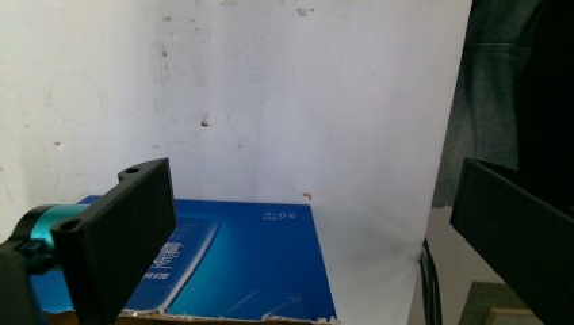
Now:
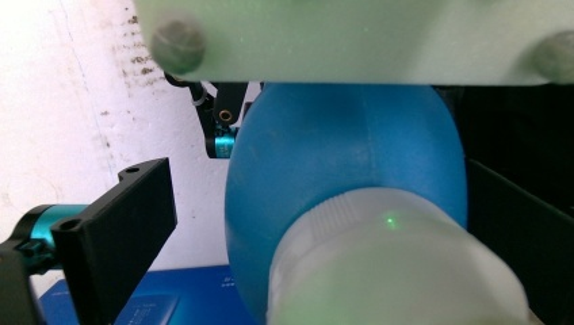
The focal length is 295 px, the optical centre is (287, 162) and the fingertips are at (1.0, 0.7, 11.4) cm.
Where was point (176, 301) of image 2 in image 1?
[218, 224]
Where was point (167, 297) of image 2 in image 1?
[208, 220]
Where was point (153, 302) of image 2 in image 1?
[194, 223]
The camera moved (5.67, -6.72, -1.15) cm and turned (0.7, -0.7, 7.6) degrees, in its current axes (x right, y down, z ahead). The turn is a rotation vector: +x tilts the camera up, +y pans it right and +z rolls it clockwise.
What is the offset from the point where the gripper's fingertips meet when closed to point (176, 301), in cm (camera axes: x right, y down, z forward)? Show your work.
Match in image 1: (218, 224)
Lens distortion: small
Corrected for the turn = (218, 224) rotated by (-0.7, 0.7, -7.6) degrees = (231, 236)
Shift in y = 236 - 301 = -65 px
Pixels from centre = 236 - 162 = 74 px
Depth = (focal length * move down - pixels from centre * move ahead) / shift = (295 * (-6.72) - 74 * (-1.15)) / (-65) = (-1982.4 - (-85.1)) / (-65) = -1897.3 / (-65) = 29.2 cm
Right of the camera = (x - centre x) * depth / focal length = (176 - 287) * 29.2 / 295 = -11.0 cm
Down from the camera = (y - centre y) * depth / focal length = (301 - 162) * 29.2 / 295 = 13.8 cm
From the fingertips = (right, down, depth) - fingertips = (-11.0, 13.8, 29.2) - (1.0, 0.7, 11.4) = (-12.0, 13.1, 17.8) cm
Between the fingers? no
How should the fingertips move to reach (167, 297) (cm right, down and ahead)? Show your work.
Match in image 1: (208, 220)
Lens distortion: small
Corrected for the turn = (208, 220) rotated by (-0.7, 0.7, -7.6) degrees = (220, 233)
Shift in y = 233 - 297 = -64 px
Pixels from centre = 233 - 162 = 71 px
Depth = (focal length * move down - pixels from centre * move ahead) / shift = (295 * (-6.72) - 71 * (-1.15)) / (-64) = (-1982.4 - (-81.65)) / (-64) = -1900.75 / (-64) = 29.7 cm
Right of the camera ~ -12.2 cm
Down from the camera ~ 13.7 cm
From the fingertips = (right, down, depth) - fingertips = (-12.2, 13.7, 29.7) - (1.0, 0.7, 11.4) = (-13.2, 13.0, 18.3) cm
Between the fingers? no
